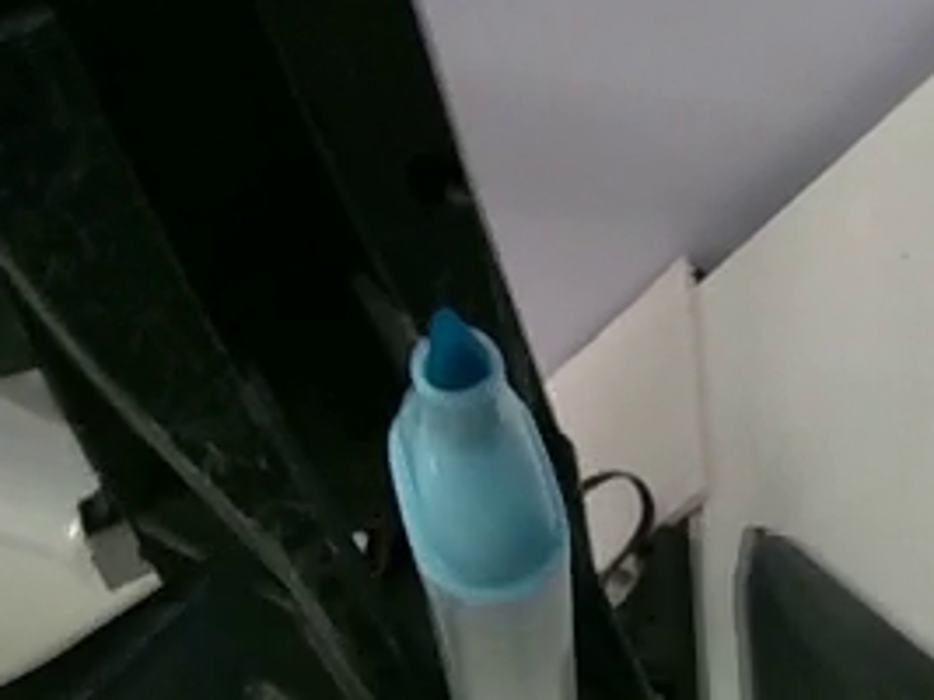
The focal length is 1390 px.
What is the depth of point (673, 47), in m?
0.674
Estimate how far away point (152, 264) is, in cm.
17.9
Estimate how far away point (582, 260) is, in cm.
76.2
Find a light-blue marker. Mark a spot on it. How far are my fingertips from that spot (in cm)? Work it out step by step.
Where the fingertips would meet: at (500, 567), depth ≈ 14.9 cm
Light-blue marker: at (477, 484), depth ≈ 12.7 cm
Forward = object depth − fingertip depth = 12.7 − 14.9 = -2.2 cm
Right of the fingertips ≈ -0.1 cm
Down from the fingertips ≈ -1.0 cm
Total distance = √(forward² + right² + down²) = √((-2.2)² + (-0.1)² + (-1.0)²) = 2.4 cm
